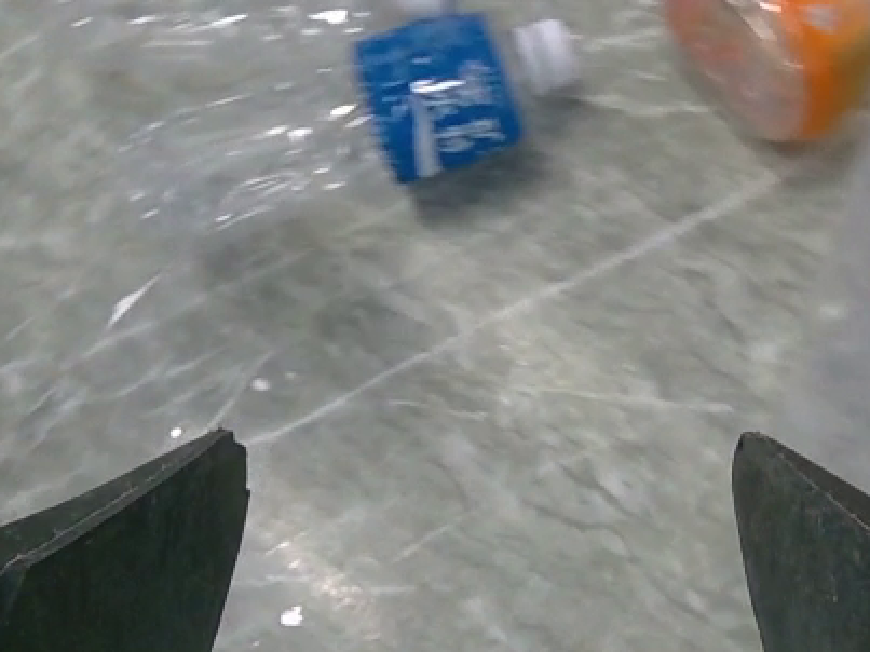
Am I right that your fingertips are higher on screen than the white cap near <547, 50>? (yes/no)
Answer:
no
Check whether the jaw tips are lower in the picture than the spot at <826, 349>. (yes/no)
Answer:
yes
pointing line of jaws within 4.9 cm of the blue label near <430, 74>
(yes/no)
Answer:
no
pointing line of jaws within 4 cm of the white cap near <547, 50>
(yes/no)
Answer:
no
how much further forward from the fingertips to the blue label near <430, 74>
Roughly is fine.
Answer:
10 in
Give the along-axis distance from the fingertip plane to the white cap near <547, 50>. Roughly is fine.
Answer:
10 in
